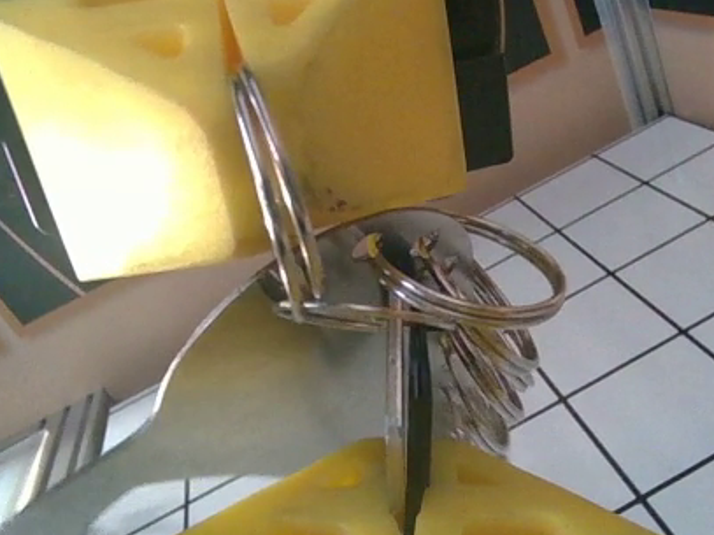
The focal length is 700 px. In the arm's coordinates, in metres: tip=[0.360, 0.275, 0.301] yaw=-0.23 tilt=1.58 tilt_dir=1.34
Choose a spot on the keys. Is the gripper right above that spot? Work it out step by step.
Keys: at (409, 406)
Going straight down, the gripper lands at: (411, 484)
Error right in the picture ≈ 0.007 m
Error up in the picture ≈ -0.007 m (measured in the arm's xy plane; from this camera angle, the point appears above the landing spot)
Picture right, in the arm's axes = (cos(yaw), sin(yaw)) = (cos(-0.23), sin(-0.23)) = (0.974, -0.228)
Picture up, in the arm's axes = (-sin(yaw), cos(yaw)) = (0.228, 0.974)
Move = error right × picture right + error up × picture up = 0.007 × (0.974, -0.228) + (-0.007) × (0.228, 0.974) = (0.005, -0.008) m
Goal = tip + move = (0.360, 0.275) + (0.005, -0.008) = (0.365, 0.267) m
Distance to move = √(0.005² + (-0.008)²) = 0.009 m
Lined up (within 0.02 m)? 0.009 < 0.02, so yes
